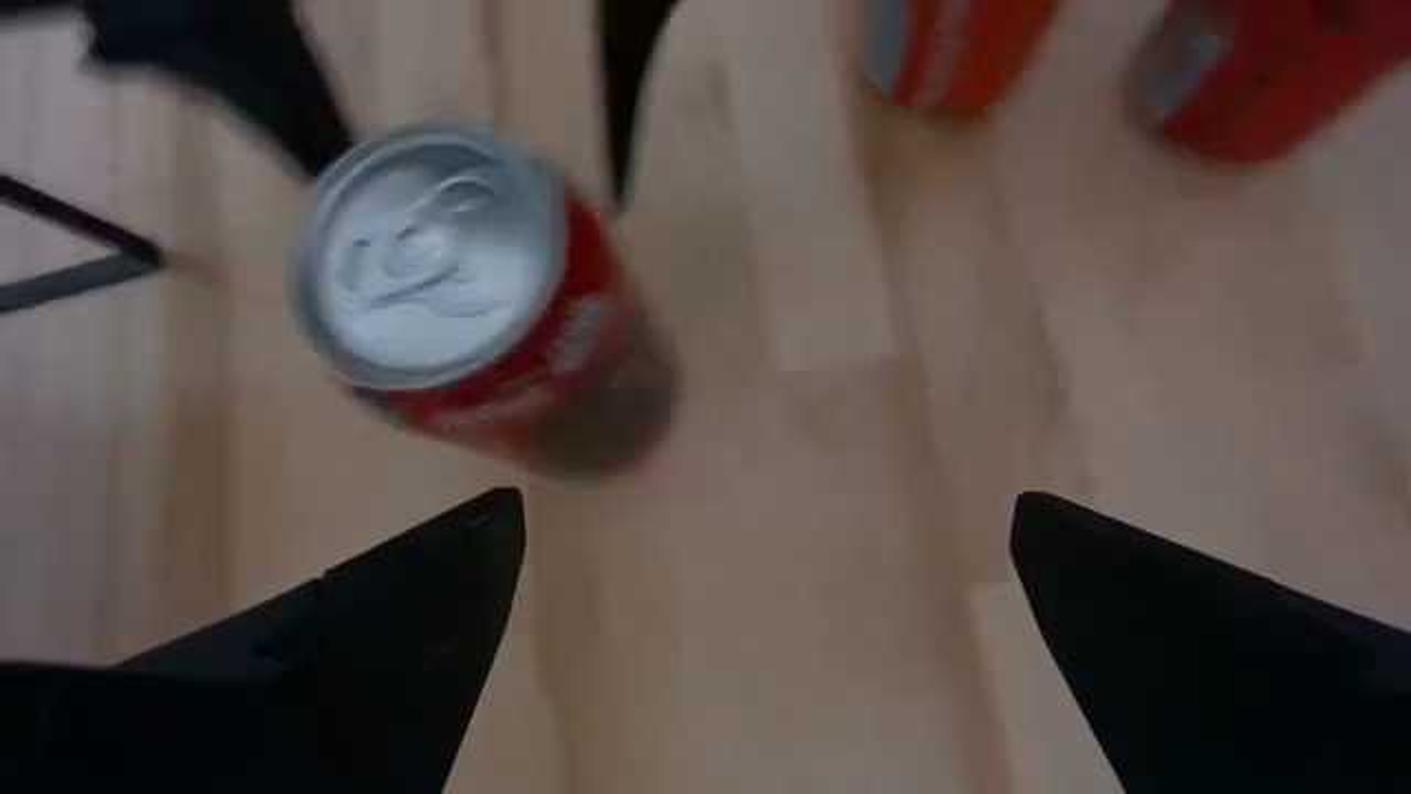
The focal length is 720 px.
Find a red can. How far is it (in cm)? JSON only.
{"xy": [1251, 67], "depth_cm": 20.1}
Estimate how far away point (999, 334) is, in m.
0.242
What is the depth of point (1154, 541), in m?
0.086
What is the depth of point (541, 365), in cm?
13.1
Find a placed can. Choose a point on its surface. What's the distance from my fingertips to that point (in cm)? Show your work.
Where the fingertips would meet: at (776, 528), depth ≈ 11.0 cm
Placed can: at (468, 307), depth ≈ 12.6 cm
Ahead = object depth − fingertip depth = 12.6 − 11.0 = 1.6 cm
Right of the fingertips ≈ -5.3 cm
Down from the fingertips ≈ -3.6 cm
Total distance = √(ahead² + right² + down²) = √(1.6² + (-5.3)² + (-3.6)²) = 6.6 cm
